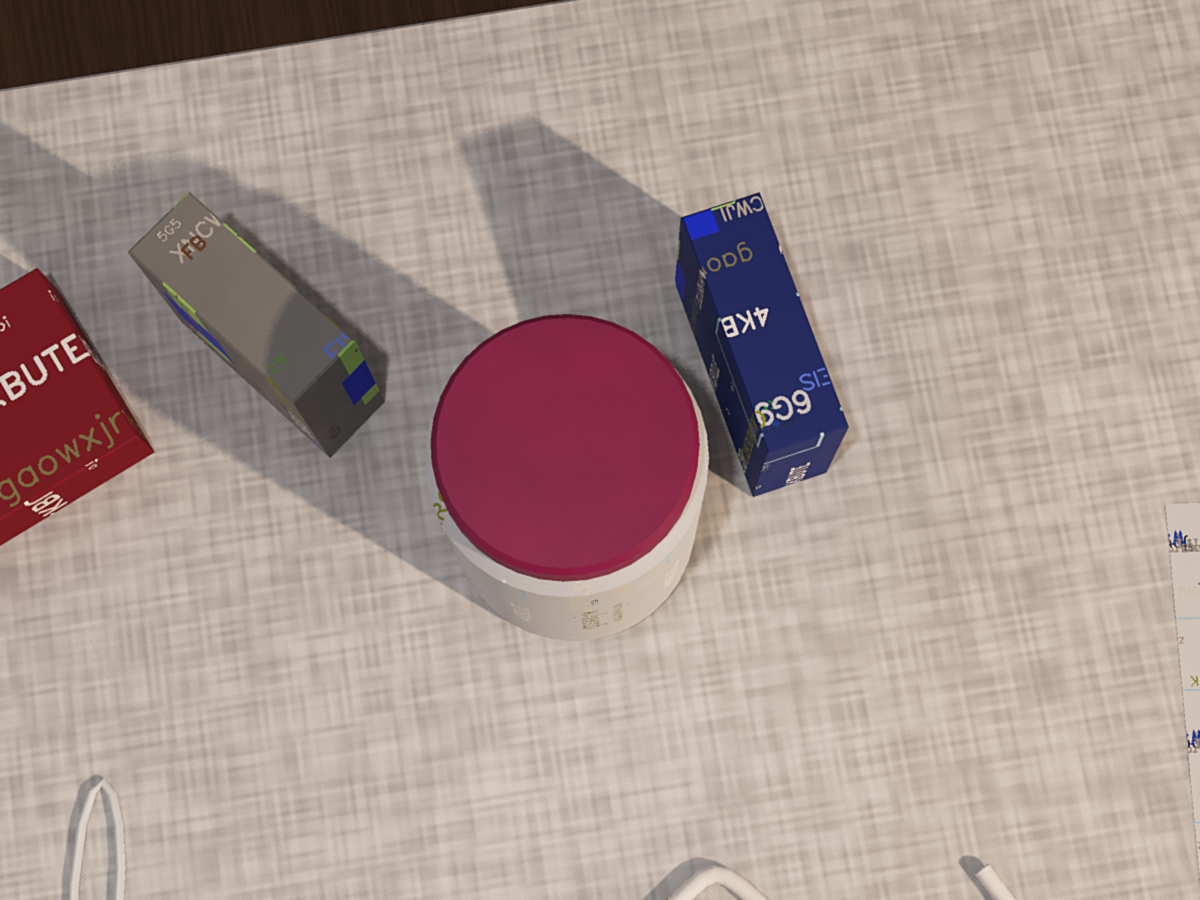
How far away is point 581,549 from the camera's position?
546mm

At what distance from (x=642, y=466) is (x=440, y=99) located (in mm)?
233

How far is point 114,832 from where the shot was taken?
652 millimetres

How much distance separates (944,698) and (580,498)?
18.9 centimetres

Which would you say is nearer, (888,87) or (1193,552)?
(1193,552)

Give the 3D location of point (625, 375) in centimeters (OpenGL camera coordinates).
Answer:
(0.8, 2.3, -55.9)

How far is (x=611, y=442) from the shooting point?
554 mm

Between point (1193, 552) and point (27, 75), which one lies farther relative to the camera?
point (27, 75)

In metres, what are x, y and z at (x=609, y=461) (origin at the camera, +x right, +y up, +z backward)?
(0.003, -0.003, -0.552)

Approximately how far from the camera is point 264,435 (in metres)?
0.688

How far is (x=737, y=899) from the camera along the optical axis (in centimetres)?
64.7

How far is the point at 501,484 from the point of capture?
1.808 ft

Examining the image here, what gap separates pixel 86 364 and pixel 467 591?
16.2 centimetres

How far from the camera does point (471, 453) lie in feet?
1.816

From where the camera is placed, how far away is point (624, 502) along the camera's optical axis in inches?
21.63

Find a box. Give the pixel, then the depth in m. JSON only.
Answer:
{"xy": [757, 345], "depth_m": 0.620}

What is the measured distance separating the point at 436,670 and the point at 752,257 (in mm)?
189

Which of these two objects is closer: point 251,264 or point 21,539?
point 251,264
